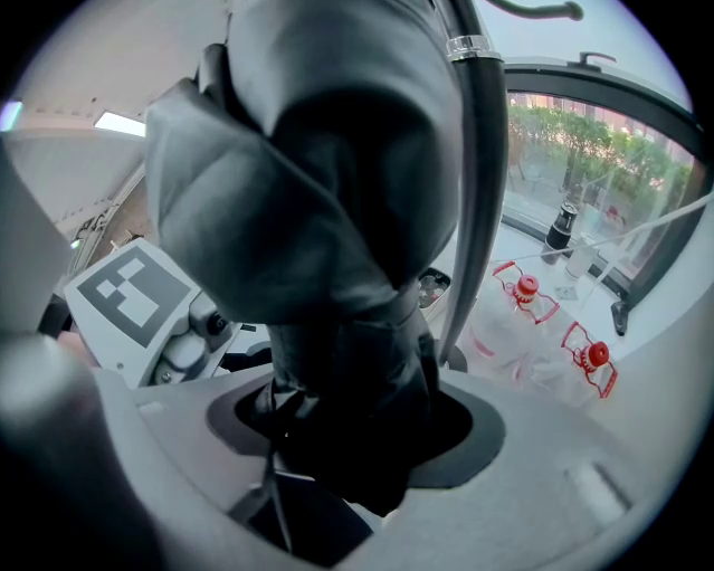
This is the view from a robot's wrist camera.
Is it the case that point (502, 254) lies farther from the camera than point (507, 334)?
=> Yes.
Depth of point (306, 416) from the viewer? Report lengths in m. Reply in plain English.
=> I'd estimate 0.064 meters.
Please determine how far apart point (306, 416) and point (297, 358) are. Report lengths in m. Reply in plain English.
=> Approximately 0.029 meters.
Quick one: depth of point (398, 381)? Report lengths in m. Reply in plain English.
=> The camera is 0.067 meters from point (398, 381).
Say the depth of point (210, 310). Report lengths in m. Reply in plain English.
=> Somewhere near 0.089 meters.
From the viewpoint of this shot, is point (466, 140) under 0.06 meters away?
=> No.
How far into the scene is point (297, 358), counting from the camera? Report lengths in m. Reply in plain English.
=> 0.065 meters.
how far is point (466, 140) from point (398, 381) in real life
Report lengths in m. Reply in plain English.
=> Looks like 0.206 meters.
